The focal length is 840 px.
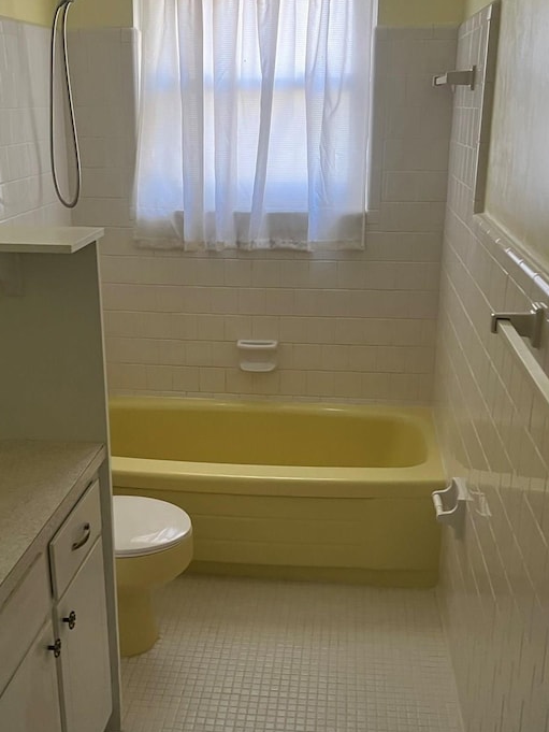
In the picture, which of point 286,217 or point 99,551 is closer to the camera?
point 99,551

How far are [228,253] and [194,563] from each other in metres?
1.26

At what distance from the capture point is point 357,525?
2.94 metres

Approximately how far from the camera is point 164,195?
3.39 metres

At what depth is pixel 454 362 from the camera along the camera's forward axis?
9.22ft

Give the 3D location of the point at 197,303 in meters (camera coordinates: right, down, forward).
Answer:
(-0.33, -0.26, 3.52)

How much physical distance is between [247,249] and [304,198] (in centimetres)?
31

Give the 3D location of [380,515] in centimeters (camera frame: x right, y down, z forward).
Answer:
(37, 52, 293)

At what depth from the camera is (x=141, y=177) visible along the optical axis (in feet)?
11.1

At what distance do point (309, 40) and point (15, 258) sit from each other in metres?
1.74

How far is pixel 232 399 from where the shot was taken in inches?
142

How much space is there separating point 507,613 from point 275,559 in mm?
1350

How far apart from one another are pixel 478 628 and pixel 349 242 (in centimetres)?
172

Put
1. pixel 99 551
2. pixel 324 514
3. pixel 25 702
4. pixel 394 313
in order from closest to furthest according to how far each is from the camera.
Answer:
pixel 25 702 < pixel 99 551 < pixel 324 514 < pixel 394 313

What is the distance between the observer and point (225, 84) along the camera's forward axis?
10.6ft

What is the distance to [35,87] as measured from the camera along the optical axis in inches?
121

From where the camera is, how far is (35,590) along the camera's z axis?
1.57 meters

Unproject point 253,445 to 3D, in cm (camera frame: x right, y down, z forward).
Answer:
(-9, 34, 359)

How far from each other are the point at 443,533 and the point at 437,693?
0.61 meters

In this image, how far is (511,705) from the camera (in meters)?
1.67

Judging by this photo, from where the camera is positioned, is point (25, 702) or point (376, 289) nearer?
point (25, 702)

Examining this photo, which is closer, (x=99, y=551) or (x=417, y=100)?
(x=99, y=551)

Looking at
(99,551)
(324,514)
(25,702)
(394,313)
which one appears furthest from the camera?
(394,313)
